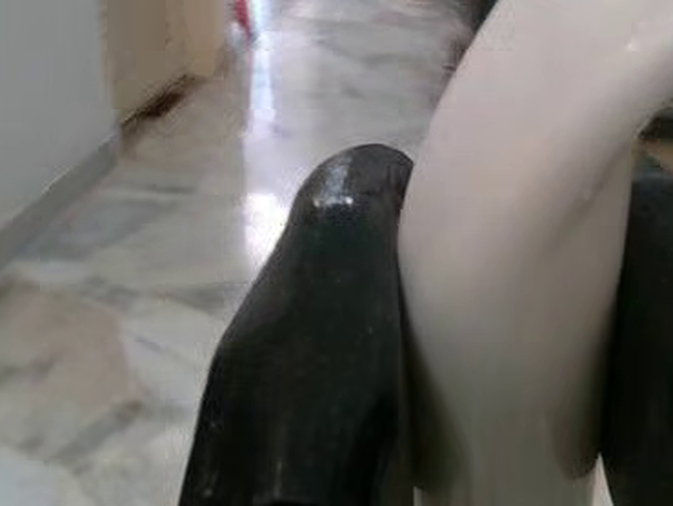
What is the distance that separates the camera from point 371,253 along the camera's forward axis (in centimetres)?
7.0

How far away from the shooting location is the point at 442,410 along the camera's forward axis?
68 millimetres

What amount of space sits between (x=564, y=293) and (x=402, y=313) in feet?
0.05

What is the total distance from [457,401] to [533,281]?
15mm

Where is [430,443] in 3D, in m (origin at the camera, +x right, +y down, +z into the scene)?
(0.009, 0.018, 0.070)

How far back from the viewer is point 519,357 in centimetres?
6.4

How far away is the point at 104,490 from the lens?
41.73 inches

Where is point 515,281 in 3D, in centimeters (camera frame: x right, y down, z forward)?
(1.5, 0.2, 5.9)

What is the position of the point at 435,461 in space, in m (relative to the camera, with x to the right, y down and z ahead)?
(0.009, 0.019, 0.070)

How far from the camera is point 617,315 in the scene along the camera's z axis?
0.06 metres

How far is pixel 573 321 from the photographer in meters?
0.06

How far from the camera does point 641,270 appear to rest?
6.1cm

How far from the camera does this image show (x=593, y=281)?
0.196 feet

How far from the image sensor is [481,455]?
70 millimetres

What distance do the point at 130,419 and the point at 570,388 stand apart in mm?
1172
